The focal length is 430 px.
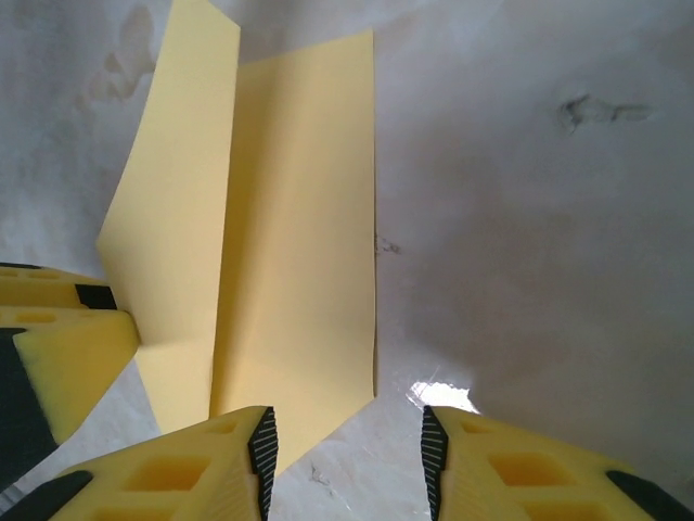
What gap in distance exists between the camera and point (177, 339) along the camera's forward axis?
0.146 m

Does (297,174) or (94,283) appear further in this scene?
(94,283)

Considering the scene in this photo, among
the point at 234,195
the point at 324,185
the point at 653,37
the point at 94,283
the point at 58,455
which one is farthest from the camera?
the point at 58,455

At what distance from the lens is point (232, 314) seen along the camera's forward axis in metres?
0.145

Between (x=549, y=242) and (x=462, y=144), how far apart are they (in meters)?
0.027

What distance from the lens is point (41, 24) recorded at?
20.5cm

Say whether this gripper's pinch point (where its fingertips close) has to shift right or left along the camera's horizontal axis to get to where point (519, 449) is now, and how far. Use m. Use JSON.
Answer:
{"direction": "right", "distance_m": 0.028}

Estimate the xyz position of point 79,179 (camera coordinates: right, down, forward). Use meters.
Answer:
(-0.132, -0.042, 0.208)

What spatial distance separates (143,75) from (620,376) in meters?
0.178

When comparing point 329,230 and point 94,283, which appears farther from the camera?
point 94,283

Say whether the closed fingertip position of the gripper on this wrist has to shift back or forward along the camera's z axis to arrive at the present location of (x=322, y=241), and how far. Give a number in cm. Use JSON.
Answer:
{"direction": "forward", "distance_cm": 2.6}

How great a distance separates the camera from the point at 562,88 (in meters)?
0.078

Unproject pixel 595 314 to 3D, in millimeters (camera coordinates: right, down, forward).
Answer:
(48, 9, 81)

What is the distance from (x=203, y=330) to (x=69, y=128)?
140 mm

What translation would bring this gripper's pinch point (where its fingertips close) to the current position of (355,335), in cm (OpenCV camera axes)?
(0.2, -1.6, 2.4)

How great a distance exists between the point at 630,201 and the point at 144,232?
0.128m

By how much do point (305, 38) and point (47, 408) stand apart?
4.81 inches

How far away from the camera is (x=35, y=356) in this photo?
112 mm

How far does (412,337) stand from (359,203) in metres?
0.036

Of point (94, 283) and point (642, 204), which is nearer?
point (642, 204)

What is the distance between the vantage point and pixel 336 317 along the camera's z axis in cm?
12.1

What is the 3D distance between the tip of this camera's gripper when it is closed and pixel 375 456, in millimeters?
35

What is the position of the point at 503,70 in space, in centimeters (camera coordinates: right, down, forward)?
(3.1, -3.9, 8.4)

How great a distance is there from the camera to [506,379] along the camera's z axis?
0.094m

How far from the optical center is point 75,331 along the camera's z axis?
0.123 m

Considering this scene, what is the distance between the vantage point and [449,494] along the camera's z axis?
77mm

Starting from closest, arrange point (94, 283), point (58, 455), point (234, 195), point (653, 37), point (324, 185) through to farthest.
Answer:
point (653, 37) → point (324, 185) → point (234, 195) → point (94, 283) → point (58, 455)
